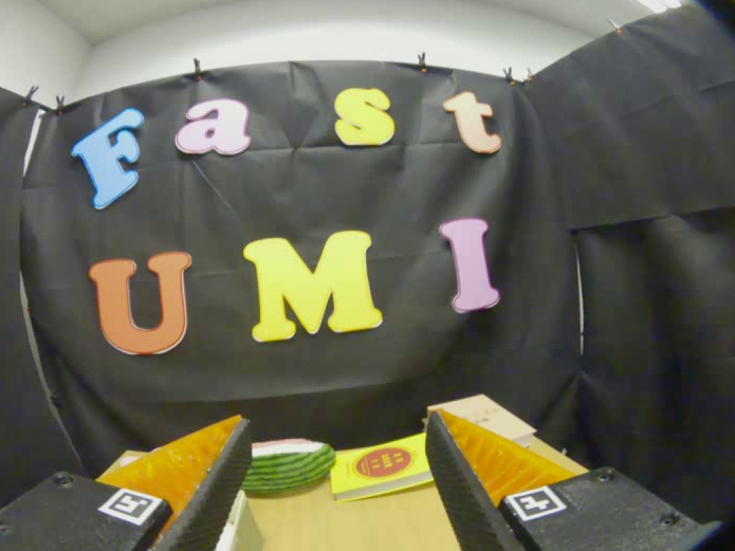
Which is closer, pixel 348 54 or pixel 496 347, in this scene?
pixel 496 347

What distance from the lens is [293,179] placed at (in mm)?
1037

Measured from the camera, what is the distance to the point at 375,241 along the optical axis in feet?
3.467

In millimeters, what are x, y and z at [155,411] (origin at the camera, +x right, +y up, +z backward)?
(-622, -461, -815)

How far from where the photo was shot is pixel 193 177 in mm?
966

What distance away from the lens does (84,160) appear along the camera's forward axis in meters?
0.871

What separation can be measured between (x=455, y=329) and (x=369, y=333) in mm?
272

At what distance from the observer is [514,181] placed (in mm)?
1163

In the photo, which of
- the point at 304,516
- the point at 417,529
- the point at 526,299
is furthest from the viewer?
the point at 526,299

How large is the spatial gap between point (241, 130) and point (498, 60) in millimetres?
1306

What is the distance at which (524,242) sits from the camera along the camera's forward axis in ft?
3.746

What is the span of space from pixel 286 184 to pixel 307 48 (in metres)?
0.831

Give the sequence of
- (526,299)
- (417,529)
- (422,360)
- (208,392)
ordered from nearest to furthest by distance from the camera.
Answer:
(417,529)
(208,392)
(422,360)
(526,299)

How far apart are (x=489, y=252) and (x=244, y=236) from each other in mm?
778

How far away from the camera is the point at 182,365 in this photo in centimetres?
86.4

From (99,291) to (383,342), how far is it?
0.901 metres

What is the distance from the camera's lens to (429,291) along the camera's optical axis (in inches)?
41.40

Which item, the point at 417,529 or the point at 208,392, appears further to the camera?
the point at 208,392

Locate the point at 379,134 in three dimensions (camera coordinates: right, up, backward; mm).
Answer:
(49, 560, -1116)

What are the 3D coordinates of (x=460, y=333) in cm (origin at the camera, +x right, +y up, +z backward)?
(29.6, -20.6, -105.4)

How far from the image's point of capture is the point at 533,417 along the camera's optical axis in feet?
3.511

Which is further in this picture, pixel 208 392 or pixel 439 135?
pixel 439 135

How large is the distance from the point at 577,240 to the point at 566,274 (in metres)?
0.164
